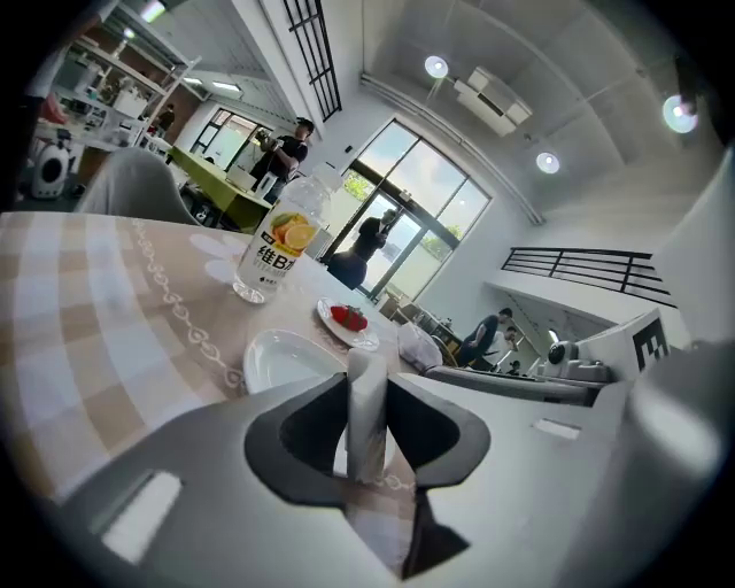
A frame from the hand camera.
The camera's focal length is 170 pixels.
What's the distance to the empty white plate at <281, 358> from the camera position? roughly 0.16 m
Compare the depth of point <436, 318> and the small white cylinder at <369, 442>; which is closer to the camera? the small white cylinder at <369, 442>
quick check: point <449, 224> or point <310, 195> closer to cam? point <310, 195>
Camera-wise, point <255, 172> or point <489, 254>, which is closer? point <255, 172>
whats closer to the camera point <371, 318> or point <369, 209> point <371, 318>
